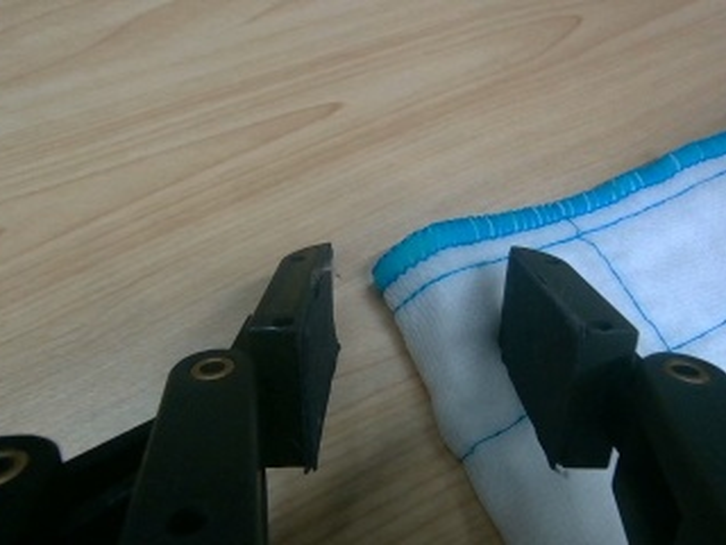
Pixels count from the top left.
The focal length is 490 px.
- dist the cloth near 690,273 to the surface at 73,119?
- 6.3 inches
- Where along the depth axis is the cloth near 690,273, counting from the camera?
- 4.1 inches
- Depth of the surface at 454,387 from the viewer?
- 3.6 inches
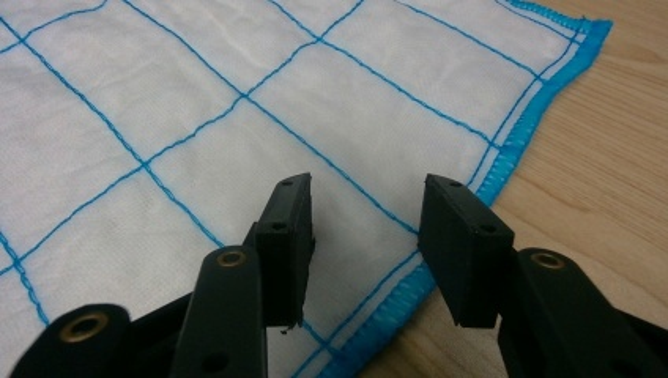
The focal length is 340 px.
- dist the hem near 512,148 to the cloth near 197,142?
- 4.8 inches
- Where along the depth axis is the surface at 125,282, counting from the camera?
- 4.2 inches
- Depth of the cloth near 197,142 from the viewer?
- 5.2 inches
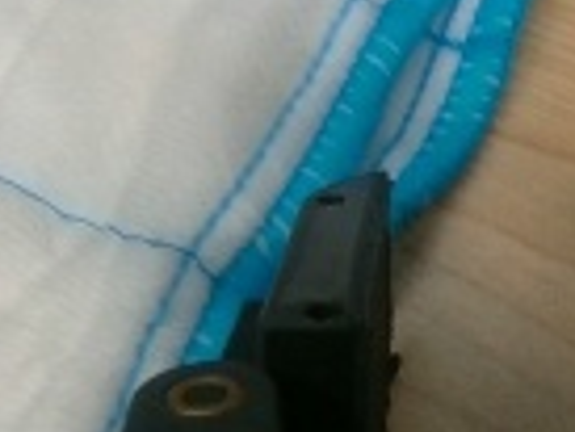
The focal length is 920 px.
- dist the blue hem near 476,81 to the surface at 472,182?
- 0.6 inches
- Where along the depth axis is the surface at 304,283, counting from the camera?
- 3.1 inches
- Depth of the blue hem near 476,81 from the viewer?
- 5.1 inches
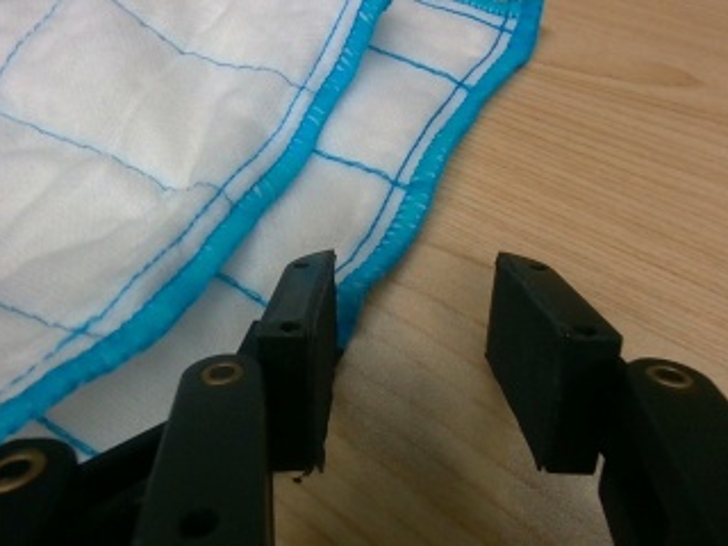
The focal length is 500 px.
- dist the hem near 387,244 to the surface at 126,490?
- 3.1 inches
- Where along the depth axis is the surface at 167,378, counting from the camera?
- 4.0 inches
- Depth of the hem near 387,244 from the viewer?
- 4.9 inches
